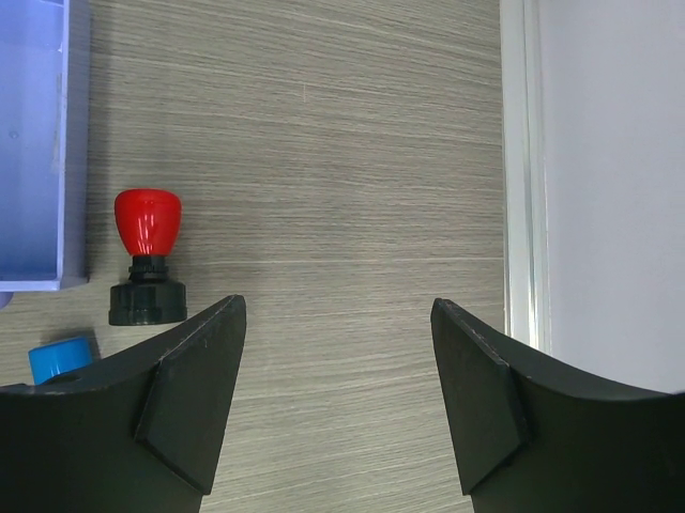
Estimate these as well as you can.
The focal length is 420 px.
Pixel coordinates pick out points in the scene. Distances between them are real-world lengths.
(1) How far is it from pixel column 399, row 210 over to pixel column 536, row 125?
Solution: I get 19.5 centimetres.
(2) Compute the depth of pixel column 559, row 105 in camera coordinates.
Solution: 41.7 centimetres or so.
(3) How far do you reckon pixel column 470, row 57 is from pixel column 559, row 105?
Solution: About 12.9 centimetres.
(4) How far does pixel column 399, row 68 lie from the point of view of this shot?
Solution: Looks like 32.6 centimetres.
(5) Let me know the depth of pixel column 399, row 210.
Solution: It's 32.2 centimetres away.
(6) If I'm looking through this camera, how far away is pixel column 470, row 57?
Solution: Pixel column 470, row 57 sits about 35.1 centimetres away.
